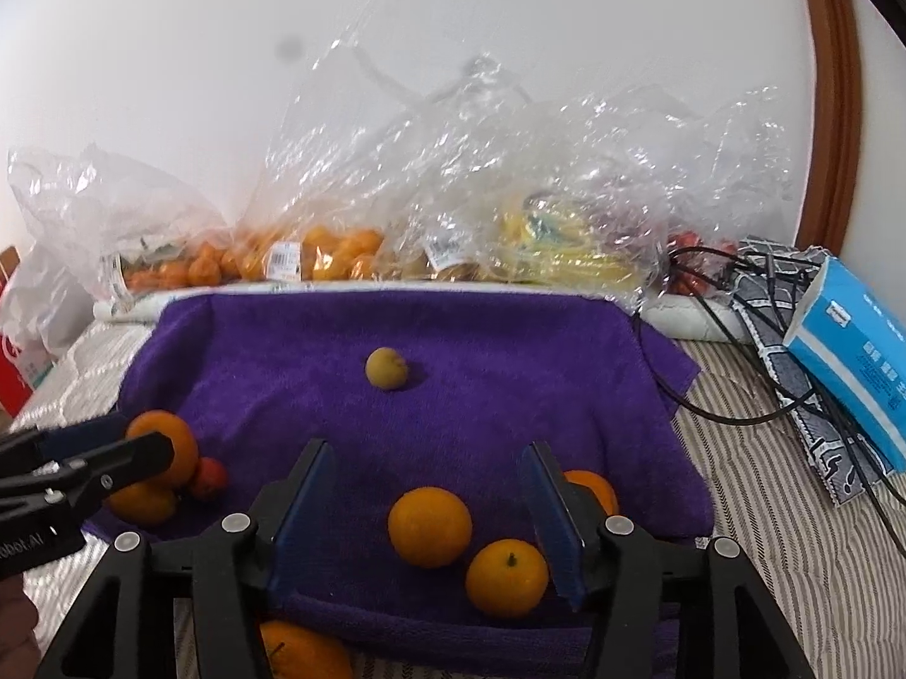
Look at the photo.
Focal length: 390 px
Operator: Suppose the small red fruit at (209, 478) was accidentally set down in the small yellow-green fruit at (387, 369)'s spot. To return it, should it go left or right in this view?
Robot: Left
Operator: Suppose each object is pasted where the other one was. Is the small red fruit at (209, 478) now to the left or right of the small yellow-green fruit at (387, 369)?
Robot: Right
